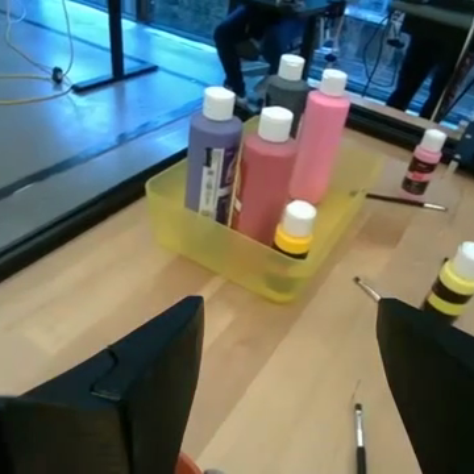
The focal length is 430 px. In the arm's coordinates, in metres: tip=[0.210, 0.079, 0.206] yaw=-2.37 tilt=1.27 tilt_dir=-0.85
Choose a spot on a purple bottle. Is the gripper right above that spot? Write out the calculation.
Purple bottle: at (215, 133)
Where the gripper would land: below the picture
Offset right in the picture ≈ -0.030 m
Offset up in the picture ≈ 0.285 m
Picture right, in the arm's axes = (cos(yaw), sin(yaw)) = (cos(-2.37), sin(-2.37)) = (-0.717, -0.697)
Picture up, in the arm's axes = (-sin(yaw), cos(yaw)) = (0.697, -0.717)
Move = offset right × picture right + offset up × picture up = -0.030 × (-0.717, -0.697) + 0.285 × (0.697, -0.717) = (0.220, -0.183) m
Goal = tip + move = (0.210, 0.079) + (0.220, -0.183) = (0.430, -0.104) m
Length of the move = √(0.220² + (-0.183)²) = 0.286 m
Lined up (within 0.02 m)? 0.286 ≥ 0.02, so no
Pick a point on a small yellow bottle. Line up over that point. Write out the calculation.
Small yellow bottle: at (458, 282)
Where the gripper would land: below the picture
Offset right in the picture ≈ 0.195 m
Offset up in the picture ≈ 0.194 m
Picture right, in the arm's axes = (cos(yaw), sin(yaw)) = (cos(-2.37), sin(-2.37)) = (-0.717, -0.697)
Picture up, in the arm's axes = (-sin(yaw), cos(yaw)) = (0.697, -0.717)
Move = offset right × picture right + offset up × picture up = 0.195 × (-0.717, -0.697) + 0.194 × (0.697, -0.717) = (-0.005, -0.275) m
Goal = tip + move = (0.210, 0.079) + (-0.005, -0.275) = (0.205, -0.196) m
Length of the move = √((-0.005)² + (-0.275)²) = 0.275 m
Already lined up (within 0.02 m)? 0.275 ≥ 0.02, so no
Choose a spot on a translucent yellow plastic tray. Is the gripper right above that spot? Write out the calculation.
Translucent yellow plastic tray: at (221, 249)
Where the gripper would land: below the picture
Offset right in the picture ≈ -0.009 m
Offset up in the picture ≈ 0.242 m
Picture right, in the arm's axes = (cos(yaw), sin(yaw)) = (cos(-2.37), sin(-2.37)) = (-0.717, -0.697)
Picture up, in the arm's axes = (-sin(yaw), cos(yaw)) = (0.697, -0.717)
Move = offset right × picture right + offset up × picture up = -0.009 × (-0.717, -0.697) + 0.242 × (0.697, -0.717) = (0.175, -0.167) m
Goal = tip + move = (0.210, 0.079) + (0.175, -0.167) = (0.385, -0.088) m
Length of the move = √(0.175² + (-0.167)²) = 0.242 m
Lined up (within 0.02 m)? 0.242 ≥ 0.02, so no
